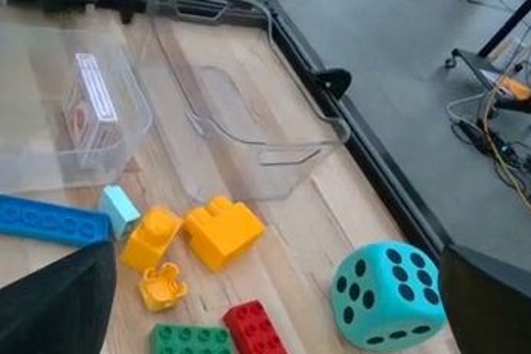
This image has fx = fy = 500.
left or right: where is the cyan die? right
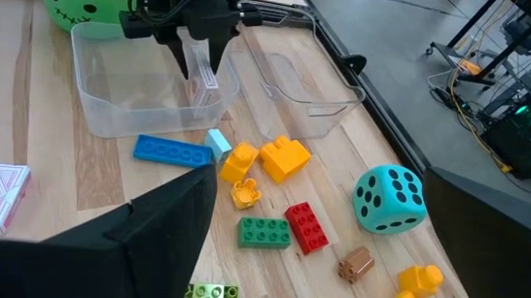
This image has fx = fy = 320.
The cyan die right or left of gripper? right
